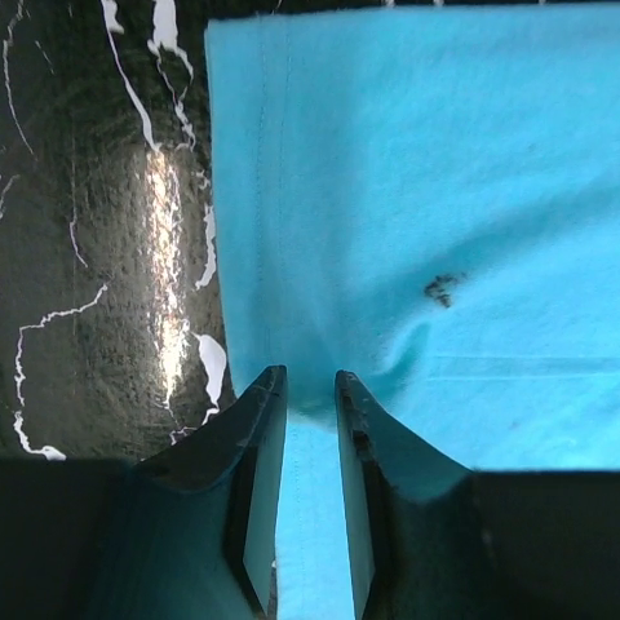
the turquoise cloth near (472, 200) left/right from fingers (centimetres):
right by 4.6
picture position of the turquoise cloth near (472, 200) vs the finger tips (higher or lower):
higher
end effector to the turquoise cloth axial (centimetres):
3.7
